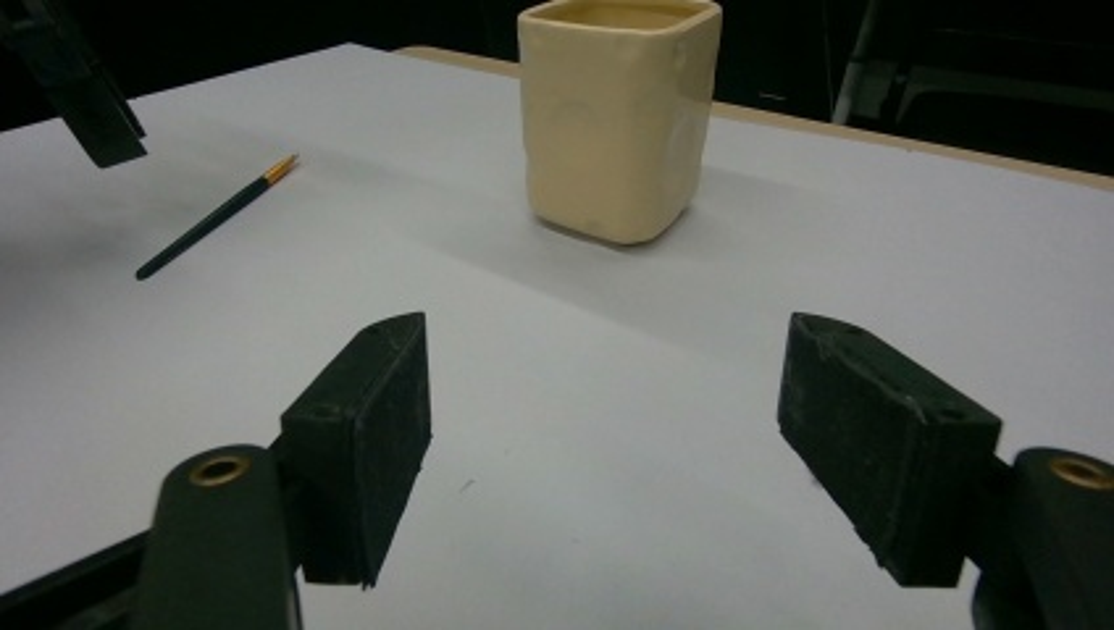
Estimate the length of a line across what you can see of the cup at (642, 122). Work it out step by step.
Actual span ~ 9.6 cm
Edge pixels: (524, 122), (708, 122)
Span in pixels = 708 - 524 = 184 px
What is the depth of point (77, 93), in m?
0.27
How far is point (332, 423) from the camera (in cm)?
6.5
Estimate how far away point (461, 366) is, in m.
0.24
